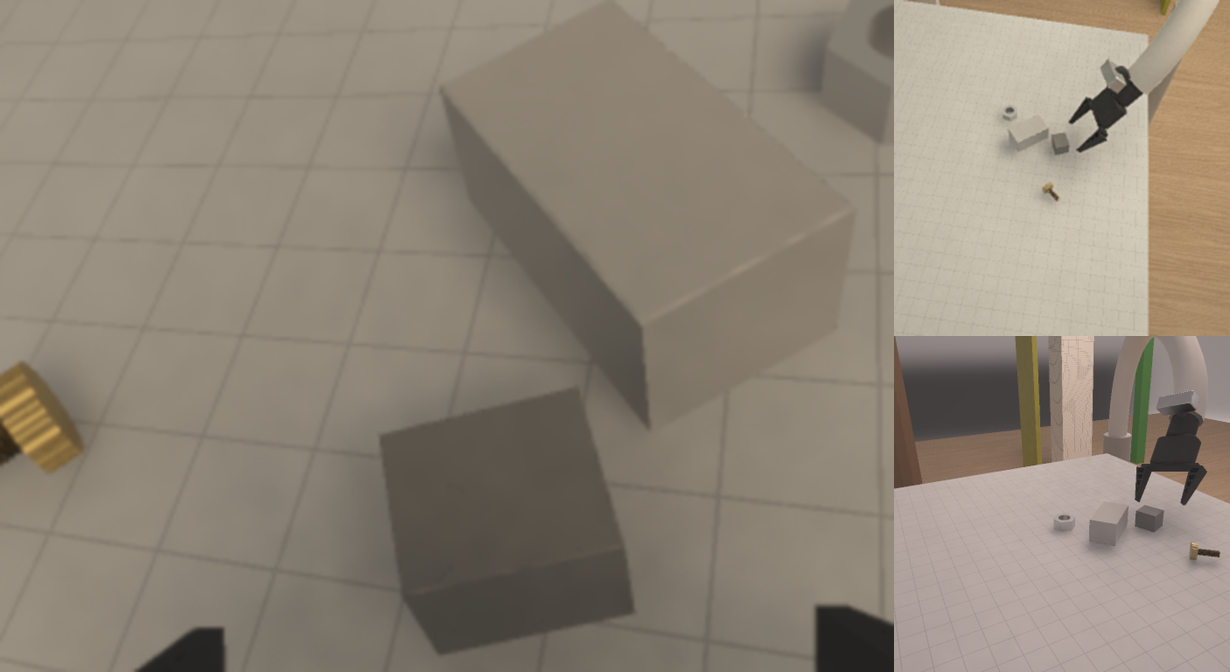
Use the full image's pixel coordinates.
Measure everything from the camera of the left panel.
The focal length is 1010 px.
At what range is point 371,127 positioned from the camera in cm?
26.7

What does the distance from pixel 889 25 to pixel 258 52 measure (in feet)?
0.551

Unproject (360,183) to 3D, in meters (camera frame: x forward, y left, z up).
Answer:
(0.255, 0.022, 0.039)

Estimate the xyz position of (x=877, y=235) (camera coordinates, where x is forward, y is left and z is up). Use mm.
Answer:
(216, -89, 21)

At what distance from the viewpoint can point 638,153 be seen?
0.627 feet

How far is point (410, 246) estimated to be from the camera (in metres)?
0.240

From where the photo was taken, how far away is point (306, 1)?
306 mm

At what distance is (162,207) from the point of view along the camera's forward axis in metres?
0.265

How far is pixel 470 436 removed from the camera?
173mm

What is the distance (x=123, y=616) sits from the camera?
0.199 m

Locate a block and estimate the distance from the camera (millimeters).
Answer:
[503, 524], 162 millimeters

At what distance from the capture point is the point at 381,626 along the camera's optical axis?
0.187 metres
